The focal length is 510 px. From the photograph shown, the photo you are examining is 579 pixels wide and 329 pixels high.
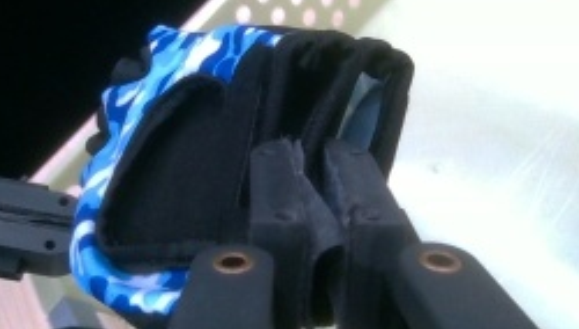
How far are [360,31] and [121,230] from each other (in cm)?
22.2

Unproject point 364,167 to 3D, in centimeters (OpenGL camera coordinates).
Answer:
(1.4, -0.1, -9.4)

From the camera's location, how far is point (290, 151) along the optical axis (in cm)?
10.5

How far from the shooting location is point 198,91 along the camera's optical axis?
5.37 inches

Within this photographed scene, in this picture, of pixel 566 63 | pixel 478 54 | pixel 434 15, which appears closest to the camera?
pixel 566 63

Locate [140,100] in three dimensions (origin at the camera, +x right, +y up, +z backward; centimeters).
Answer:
(-4.6, 1.9, -15.0)

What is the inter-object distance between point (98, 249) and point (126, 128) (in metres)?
0.04

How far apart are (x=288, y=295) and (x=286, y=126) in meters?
0.05

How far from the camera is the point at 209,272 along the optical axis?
0.07m

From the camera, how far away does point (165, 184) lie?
0.12 metres

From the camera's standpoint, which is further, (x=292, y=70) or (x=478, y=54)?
(x=478, y=54)

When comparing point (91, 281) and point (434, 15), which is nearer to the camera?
point (91, 281)

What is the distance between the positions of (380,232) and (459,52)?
0.697 ft

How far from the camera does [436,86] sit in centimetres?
25.8

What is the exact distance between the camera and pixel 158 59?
6.31 inches

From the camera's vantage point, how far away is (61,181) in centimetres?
23.4

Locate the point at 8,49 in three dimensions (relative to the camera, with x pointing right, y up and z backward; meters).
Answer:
(-0.342, 0.139, -0.585)

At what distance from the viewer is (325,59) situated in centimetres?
11.8

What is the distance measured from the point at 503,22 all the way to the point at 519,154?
77 mm

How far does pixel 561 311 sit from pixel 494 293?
0.15 meters

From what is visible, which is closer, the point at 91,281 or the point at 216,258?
the point at 216,258

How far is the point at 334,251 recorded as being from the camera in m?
0.08

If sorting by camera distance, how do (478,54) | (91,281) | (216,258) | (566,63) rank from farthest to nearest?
(478,54)
(566,63)
(91,281)
(216,258)
